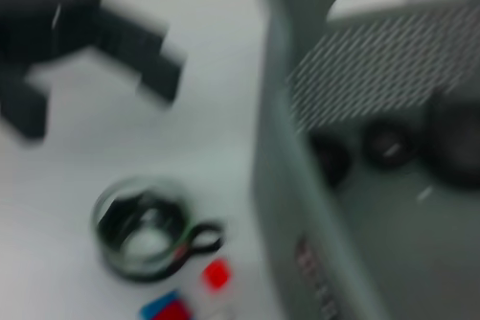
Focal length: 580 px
Please tell me the depth of the small red block at pixel (217, 274) as seen from the camera. (Unit: cm) Round it.
44 cm
How far should the jaws open to grab the small red block at pixel (217, 274) (cm)? Round it.
2 cm
